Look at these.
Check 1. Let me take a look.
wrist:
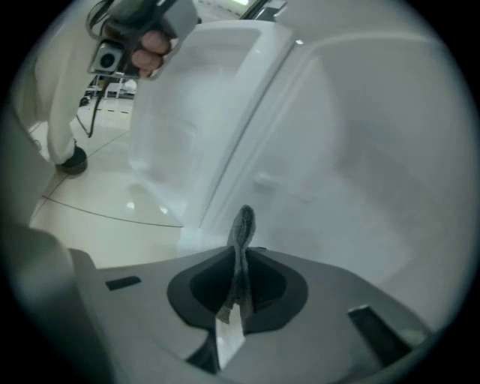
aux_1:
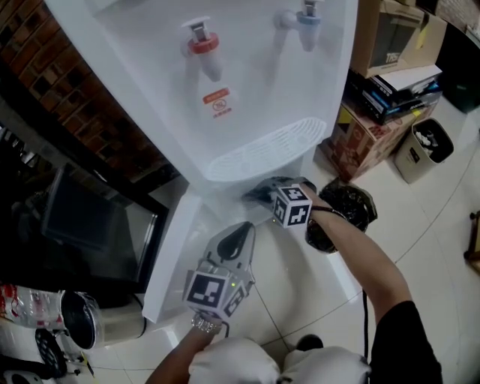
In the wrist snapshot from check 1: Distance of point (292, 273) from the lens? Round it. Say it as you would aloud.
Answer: Six centimetres.
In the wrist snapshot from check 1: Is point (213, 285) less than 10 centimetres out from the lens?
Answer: Yes.
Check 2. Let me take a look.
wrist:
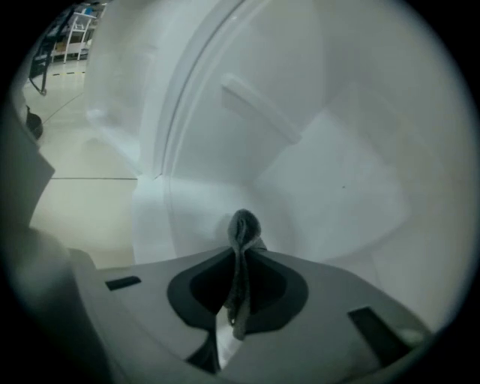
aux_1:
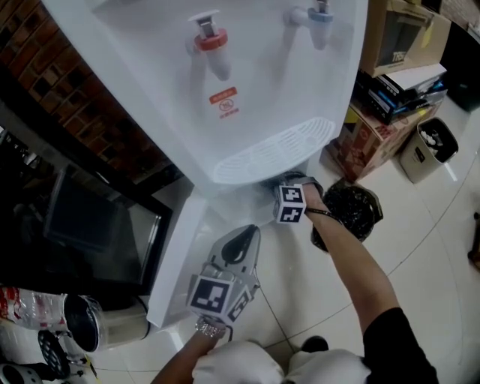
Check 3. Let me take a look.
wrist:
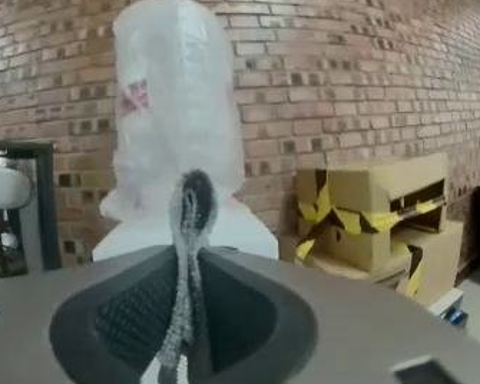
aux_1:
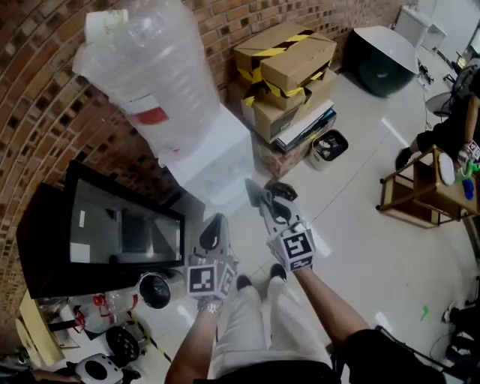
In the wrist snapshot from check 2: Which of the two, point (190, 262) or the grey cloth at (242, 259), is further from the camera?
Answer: The grey cloth at (242, 259).
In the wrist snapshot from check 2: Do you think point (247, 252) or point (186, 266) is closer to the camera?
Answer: Point (186, 266).
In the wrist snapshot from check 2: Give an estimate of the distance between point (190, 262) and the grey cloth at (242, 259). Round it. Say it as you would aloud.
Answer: Five centimetres.
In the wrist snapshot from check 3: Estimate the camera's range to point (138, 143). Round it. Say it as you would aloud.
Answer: Thirty-four centimetres.
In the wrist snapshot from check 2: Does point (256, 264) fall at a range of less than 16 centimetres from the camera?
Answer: Yes.
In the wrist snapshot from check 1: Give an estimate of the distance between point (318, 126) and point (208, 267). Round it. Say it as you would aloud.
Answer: Eighteen centimetres.
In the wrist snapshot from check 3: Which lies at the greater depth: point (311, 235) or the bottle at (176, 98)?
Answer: Point (311, 235).
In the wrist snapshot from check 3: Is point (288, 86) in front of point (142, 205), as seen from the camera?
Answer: No.
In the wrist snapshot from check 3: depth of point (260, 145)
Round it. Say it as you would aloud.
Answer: Seventy-two centimetres.
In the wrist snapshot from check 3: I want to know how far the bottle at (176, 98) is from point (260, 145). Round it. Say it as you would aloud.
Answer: Forty-three centimetres.
